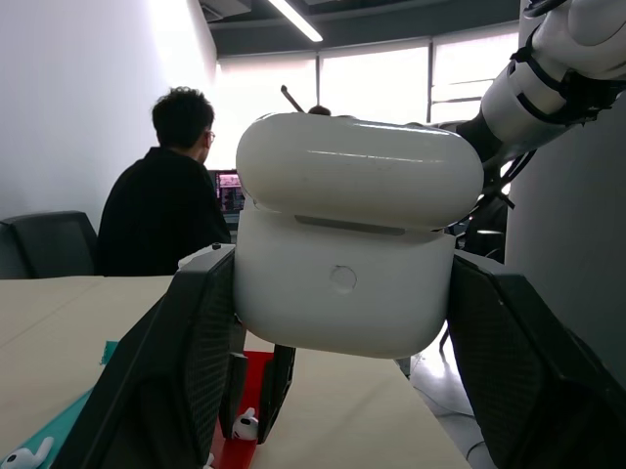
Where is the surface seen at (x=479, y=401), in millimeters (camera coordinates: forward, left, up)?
(76, -34, -33)

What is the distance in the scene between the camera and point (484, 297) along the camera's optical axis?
0.07 m

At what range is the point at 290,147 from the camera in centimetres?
7.6

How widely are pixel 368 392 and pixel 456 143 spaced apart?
1.005 ft

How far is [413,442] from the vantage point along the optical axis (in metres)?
0.27

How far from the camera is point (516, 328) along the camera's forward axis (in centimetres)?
6.4

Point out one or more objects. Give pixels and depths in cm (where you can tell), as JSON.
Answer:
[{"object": "person", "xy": [161, 209]}, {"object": "case", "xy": [347, 265], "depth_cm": 8.4}]

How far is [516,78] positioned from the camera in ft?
0.97

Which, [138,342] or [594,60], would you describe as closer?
[138,342]

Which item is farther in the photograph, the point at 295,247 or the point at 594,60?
the point at 594,60

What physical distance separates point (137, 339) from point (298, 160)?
0.04 metres

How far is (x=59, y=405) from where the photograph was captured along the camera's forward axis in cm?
30.4

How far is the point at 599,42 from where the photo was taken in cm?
24.0

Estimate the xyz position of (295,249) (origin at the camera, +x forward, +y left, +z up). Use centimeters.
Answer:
(8.5, 0.3, -0.3)

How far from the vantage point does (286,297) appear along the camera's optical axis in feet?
0.28

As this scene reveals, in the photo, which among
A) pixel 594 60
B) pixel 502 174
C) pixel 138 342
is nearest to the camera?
pixel 138 342

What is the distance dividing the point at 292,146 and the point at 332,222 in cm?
1.9

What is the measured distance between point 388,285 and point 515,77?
0.29 meters
